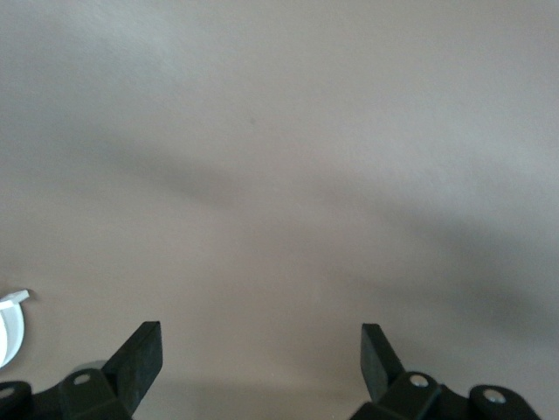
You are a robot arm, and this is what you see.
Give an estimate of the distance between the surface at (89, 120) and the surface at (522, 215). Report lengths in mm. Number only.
440
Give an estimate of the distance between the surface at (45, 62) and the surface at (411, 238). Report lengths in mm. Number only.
388
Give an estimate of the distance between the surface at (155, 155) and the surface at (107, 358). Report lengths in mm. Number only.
246
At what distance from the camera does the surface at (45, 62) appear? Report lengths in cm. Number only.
30.5
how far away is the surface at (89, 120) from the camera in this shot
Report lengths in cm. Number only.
31.9
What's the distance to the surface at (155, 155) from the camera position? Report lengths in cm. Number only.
32.8
